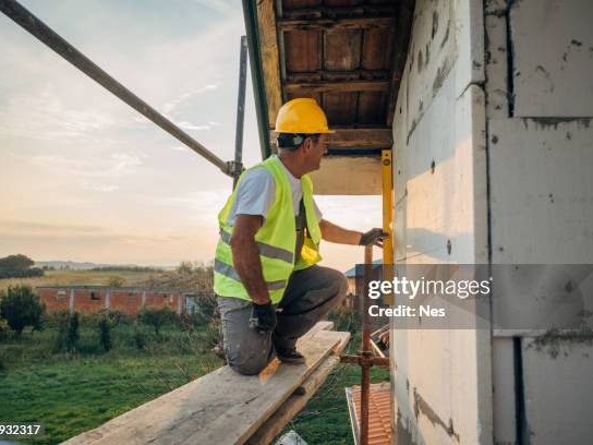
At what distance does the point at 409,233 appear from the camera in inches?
126

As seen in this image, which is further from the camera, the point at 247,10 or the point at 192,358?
the point at 192,358

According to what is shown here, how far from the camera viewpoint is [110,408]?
77.5 ft

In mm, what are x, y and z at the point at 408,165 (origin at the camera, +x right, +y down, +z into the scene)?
(903, -463, 3309)

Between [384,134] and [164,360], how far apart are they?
102 feet

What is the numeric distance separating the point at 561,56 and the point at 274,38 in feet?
7.49

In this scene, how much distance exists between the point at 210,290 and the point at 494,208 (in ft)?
39.4

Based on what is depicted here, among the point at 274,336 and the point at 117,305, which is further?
the point at 117,305

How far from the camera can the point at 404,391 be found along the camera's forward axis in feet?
11.1

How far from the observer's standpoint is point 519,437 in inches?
65.3

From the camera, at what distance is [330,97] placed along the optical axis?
13.7 feet

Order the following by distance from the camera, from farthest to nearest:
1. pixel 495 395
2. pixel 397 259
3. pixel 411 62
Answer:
pixel 397 259, pixel 411 62, pixel 495 395

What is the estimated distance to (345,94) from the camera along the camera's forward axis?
13.6 feet

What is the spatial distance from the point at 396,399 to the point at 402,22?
3255 millimetres

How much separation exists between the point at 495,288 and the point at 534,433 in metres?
0.59

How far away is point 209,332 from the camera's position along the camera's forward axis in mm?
13883

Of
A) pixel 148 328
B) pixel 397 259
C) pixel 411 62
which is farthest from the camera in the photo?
pixel 148 328

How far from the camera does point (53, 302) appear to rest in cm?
4271

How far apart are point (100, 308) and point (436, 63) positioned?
4740 cm

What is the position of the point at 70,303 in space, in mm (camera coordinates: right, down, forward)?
(-24064, 8638, 43435)

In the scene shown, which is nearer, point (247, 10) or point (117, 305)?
point (247, 10)

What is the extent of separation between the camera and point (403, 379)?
11.3ft

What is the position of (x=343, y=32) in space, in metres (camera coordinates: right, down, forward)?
(0.40, -1.62, 3.48)
